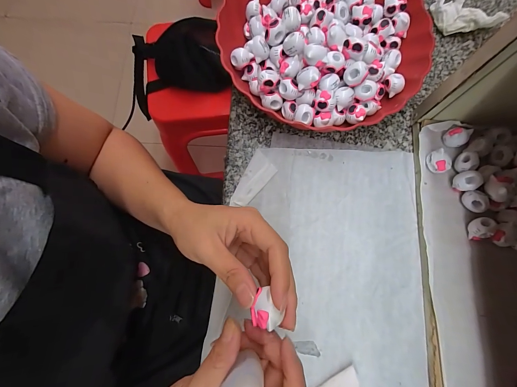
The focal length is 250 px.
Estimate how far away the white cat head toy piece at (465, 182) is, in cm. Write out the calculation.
Endpoints: (451, 184), (483, 180)
Actual span ≈ 3.5 cm
Span in the image = √((483 − 451)² + (184 − 180)²) = 32 px
Depth = focal length × actual span ÷ span in the image = 250 × 3.5 ÷ 32 = 27.3 cm
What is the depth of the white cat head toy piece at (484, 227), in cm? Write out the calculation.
Endpoints: (466, 228), (496, 228)
Actual span ≈ 3.1 cm
Span in the image = 496 − 466 = 30 px
Depth = focal length × actual span ÷ span in the image = 250 × 3.1 ÷ 30 = 25.8 cm
